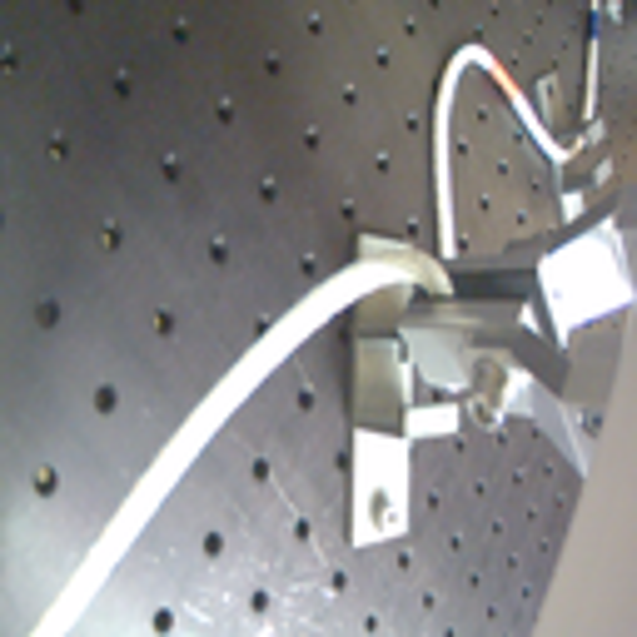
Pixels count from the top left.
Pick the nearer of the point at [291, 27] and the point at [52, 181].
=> the point at [52, 181]
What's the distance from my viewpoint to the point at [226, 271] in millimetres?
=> 163mm
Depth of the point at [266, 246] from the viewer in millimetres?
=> 172mm
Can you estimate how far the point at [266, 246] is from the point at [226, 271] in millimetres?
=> 16mm
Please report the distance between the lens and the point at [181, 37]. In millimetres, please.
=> 167mm
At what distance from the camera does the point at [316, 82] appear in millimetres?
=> 186mm
